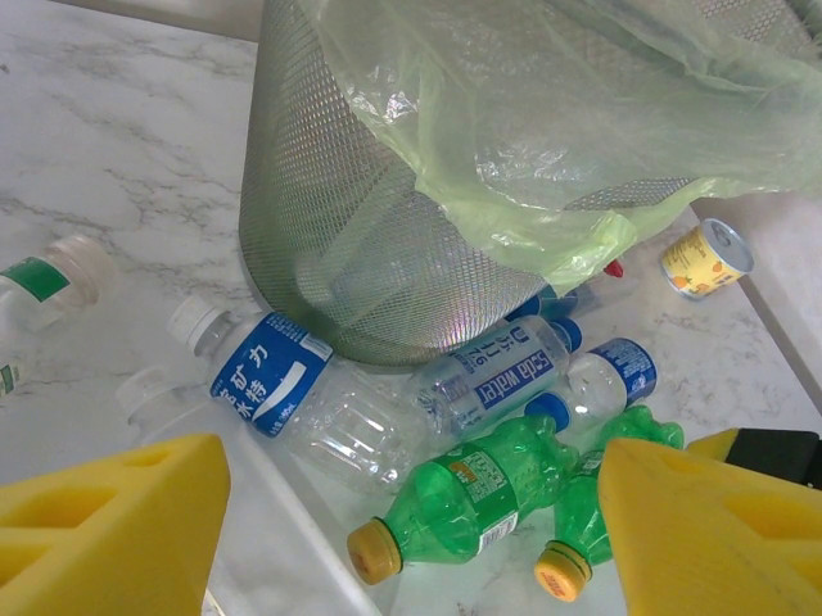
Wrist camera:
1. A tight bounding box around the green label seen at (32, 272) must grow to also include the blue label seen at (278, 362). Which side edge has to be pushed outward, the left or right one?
right
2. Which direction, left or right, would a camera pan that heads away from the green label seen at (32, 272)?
right
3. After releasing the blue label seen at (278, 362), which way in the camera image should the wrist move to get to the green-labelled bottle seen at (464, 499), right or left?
right
